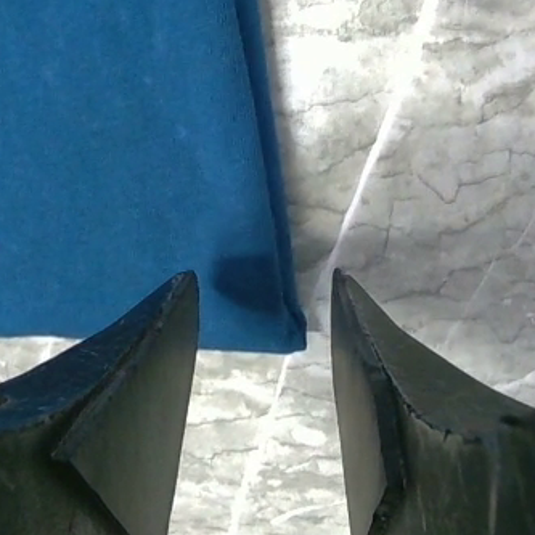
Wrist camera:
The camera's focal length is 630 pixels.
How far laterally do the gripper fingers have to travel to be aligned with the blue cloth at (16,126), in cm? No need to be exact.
7 cm to the left.
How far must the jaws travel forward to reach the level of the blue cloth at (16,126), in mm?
45 mm.
